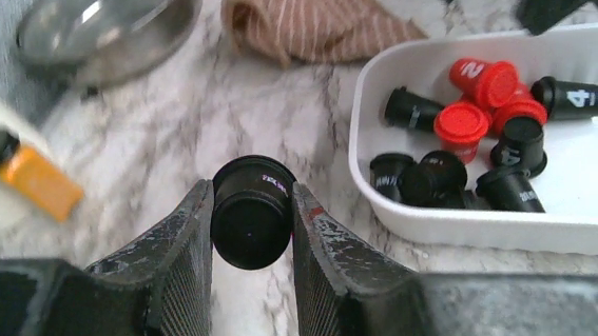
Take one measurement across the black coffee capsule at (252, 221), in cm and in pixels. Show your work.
True size: about 4.3 cm
Opposite edges: (251, 270), (254, 155)
Size in pixels = sqrt((254 - 251)^2 + (270 - 155)^2) = 115 px
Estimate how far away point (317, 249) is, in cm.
8.8
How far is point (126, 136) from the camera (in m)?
0.477
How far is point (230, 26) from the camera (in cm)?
42.3
